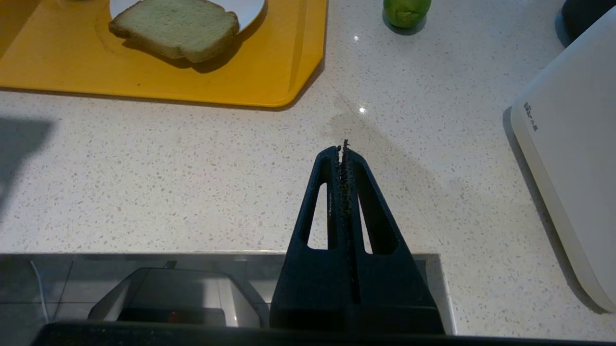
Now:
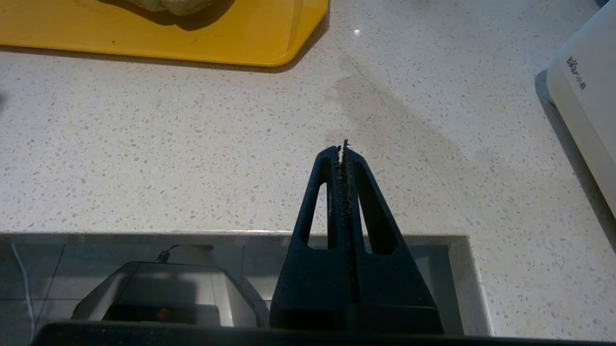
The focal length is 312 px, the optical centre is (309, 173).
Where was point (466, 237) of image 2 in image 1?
[437, 255]
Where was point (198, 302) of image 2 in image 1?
[205, 305]
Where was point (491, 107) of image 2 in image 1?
[463, 140]
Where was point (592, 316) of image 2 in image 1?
[537, 320]
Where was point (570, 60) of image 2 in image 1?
[526, 105]
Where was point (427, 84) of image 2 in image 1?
[409, 120]
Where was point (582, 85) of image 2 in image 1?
[535, 127]
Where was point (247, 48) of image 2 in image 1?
[254, 89]
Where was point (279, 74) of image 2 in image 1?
[282, 112]
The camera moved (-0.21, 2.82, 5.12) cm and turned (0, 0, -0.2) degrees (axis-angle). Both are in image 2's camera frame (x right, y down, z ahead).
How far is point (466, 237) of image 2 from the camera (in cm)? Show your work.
Same point in image 1: (437, 255)
Lens distortion: small
Corrected for the turn = (437, 255) rotated by (0, 0, 0.2) degrees = (437, 255)
Shift in x = 437 - 466 = -29 px
Pixels from centre = 437 - 309 = 128 px
Depth = (focal length × move right - pixels from centre × move ahead) / shift = (312 × (-0.21) - 128 × 5.12) / (-29) = (-65.52 - 655.36) / (-29) = -720.88 / (-29) = 24.9 cm
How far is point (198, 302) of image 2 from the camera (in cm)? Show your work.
Same point in image 1: (205, 305)
Lens distortion: small
Corrected for the turn = (205, 305) rotated by (0, 0, 0.2) degrees = (205, 305)
Shift in x = 205 - 198 = 7 px, too small to triangulate
Estimated depth ≈ 78.6 cm
